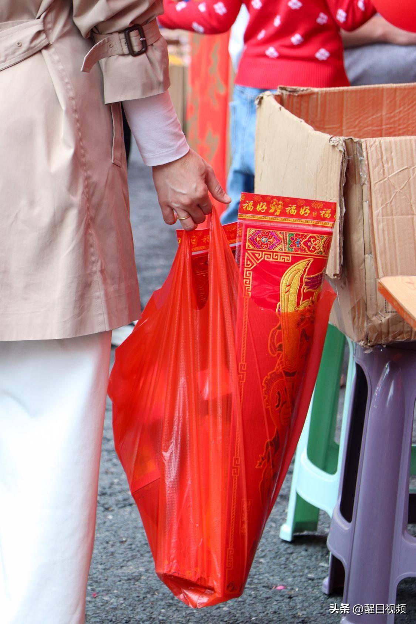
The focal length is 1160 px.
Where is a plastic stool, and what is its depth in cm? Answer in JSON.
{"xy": [319, 443], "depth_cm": 204.5}
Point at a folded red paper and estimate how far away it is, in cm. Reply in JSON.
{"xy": [221, 392], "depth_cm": 158.3}
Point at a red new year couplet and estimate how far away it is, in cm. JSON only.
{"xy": [209, 101], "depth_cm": 394.5}
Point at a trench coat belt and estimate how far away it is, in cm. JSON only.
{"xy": [120, 43], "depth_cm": 145.7}
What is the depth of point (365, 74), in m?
2.591
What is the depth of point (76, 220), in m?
1.450
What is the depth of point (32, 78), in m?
1.431
